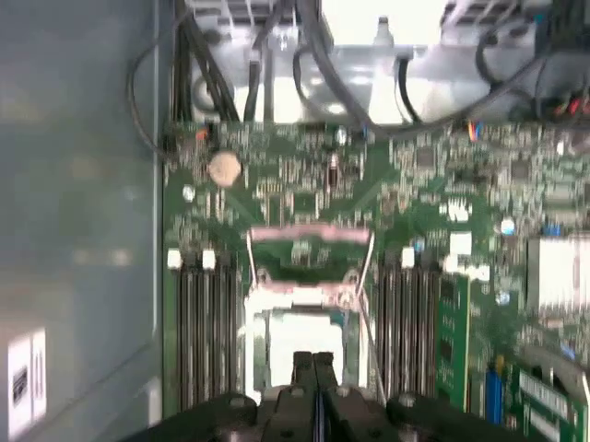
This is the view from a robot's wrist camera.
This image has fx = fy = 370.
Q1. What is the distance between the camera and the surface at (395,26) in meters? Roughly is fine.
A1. 0.14 m

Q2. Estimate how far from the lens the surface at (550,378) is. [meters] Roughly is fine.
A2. 0.18 m

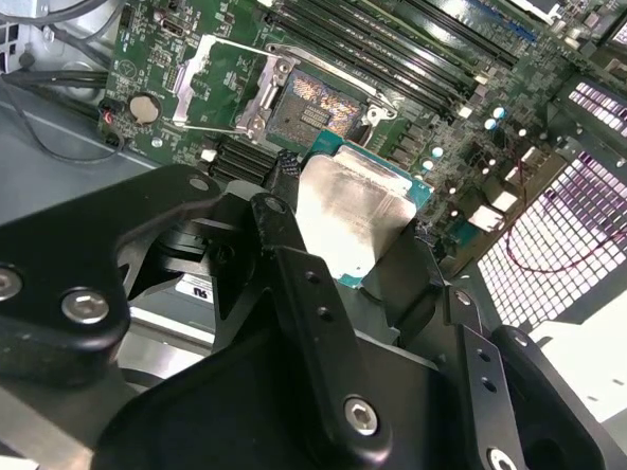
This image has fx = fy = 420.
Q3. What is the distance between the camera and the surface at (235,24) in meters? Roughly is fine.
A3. 0.27 m

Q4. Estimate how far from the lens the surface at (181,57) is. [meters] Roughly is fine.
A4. 0.29 m

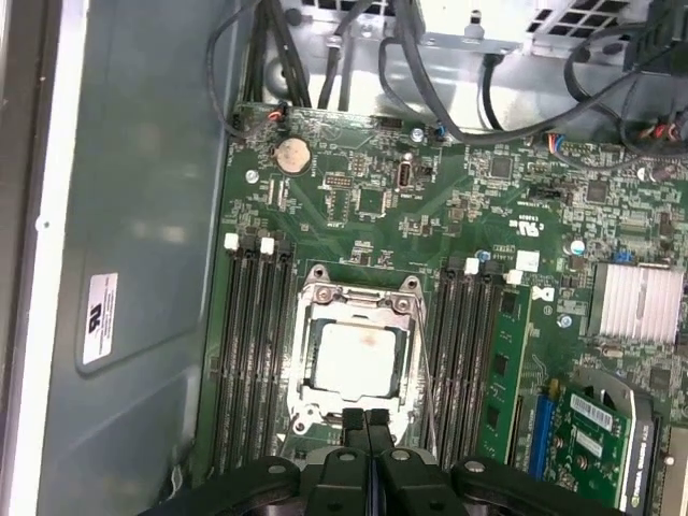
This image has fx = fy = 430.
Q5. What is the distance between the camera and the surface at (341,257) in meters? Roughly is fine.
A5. 0.25 m

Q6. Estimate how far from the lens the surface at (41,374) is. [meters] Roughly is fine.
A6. 0.11 m

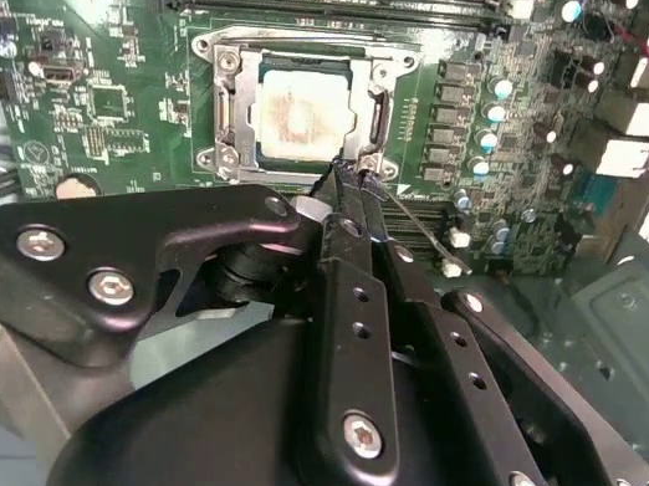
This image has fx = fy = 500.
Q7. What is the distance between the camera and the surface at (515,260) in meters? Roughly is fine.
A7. 0.29 m

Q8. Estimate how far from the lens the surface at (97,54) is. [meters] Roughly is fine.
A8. 0.22 m

